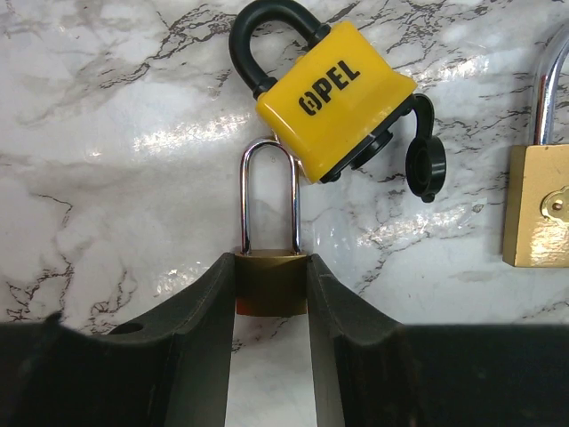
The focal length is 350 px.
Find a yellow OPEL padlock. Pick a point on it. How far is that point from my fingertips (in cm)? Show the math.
Where the fingertips would meet: pixel (271, 261), depth ≈ 14.9 cm
Yellow OPEL padlock: pixel (334, 106), depth ≈ 11.4 cm
Ahead = object depth − fingertip depth = 11.4 − 14.9 = -3.5 cm
Right of the fingertips ≈ 2.2 cm
Down from the fingertips ≈ -5.5 cm
Total distance = √(ahead² + right² + down²) = √((-3.5)² + 2.2² + (-5.5)²) = 6.9 cm
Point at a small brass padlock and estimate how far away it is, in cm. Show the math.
Location: (269, 275)
Opposite edges: (270, 139), (270, 316)
Apparent size = 316 − 139 = 177 px
Actual size ≈ 7.3 cm
Depth = focal length × actual size ÷ apparent size = 350 × 7.3 ÷ 177 = 14.4 cm
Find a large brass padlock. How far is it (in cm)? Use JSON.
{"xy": [536, 230], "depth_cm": 13.9}
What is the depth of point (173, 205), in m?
0.15
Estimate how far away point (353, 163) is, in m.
0.14
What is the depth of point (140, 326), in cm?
7.5
